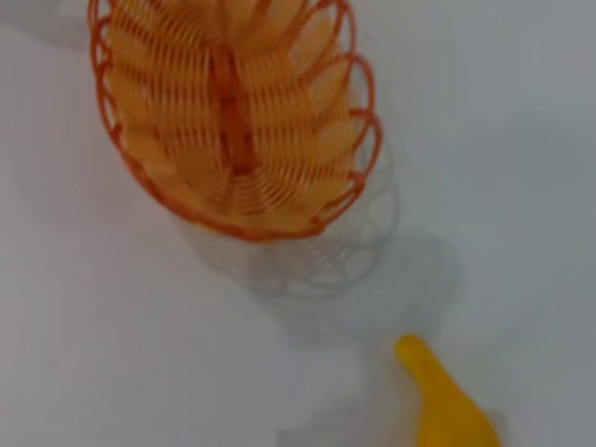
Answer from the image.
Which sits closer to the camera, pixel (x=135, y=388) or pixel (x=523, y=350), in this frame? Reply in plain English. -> That would be pixel (x=135, y=388).
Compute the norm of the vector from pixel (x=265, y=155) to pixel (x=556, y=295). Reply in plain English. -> Looks like 16.0cm.
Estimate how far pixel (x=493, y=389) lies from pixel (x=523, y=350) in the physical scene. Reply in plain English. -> Looks like 2.6cm.
